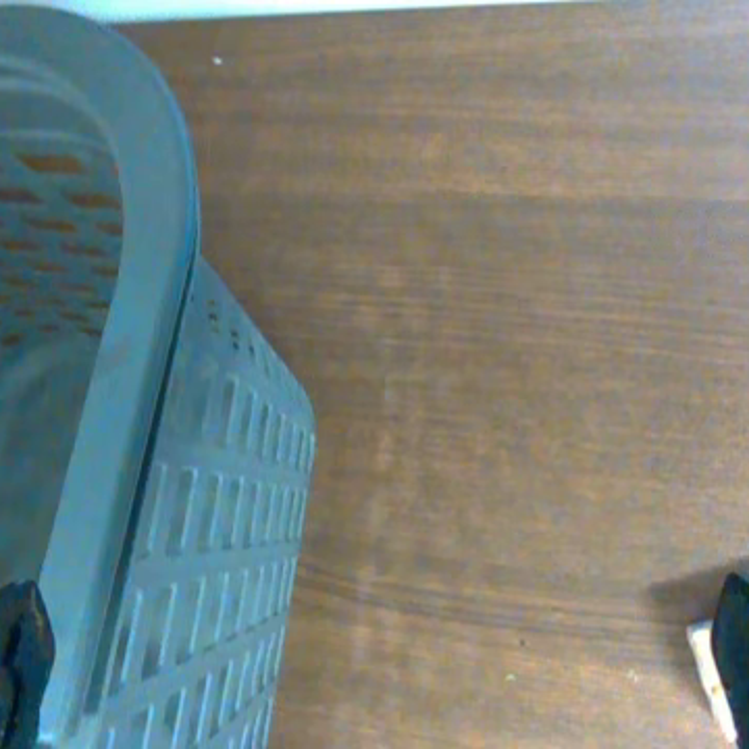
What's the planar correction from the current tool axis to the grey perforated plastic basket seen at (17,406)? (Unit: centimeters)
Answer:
left 24.9 / down 14.5
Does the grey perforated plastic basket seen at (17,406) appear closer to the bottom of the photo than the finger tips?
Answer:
no
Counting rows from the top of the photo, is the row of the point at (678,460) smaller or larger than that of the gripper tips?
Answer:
smaller
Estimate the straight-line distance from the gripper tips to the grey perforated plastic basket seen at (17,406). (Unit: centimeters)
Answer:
43.5
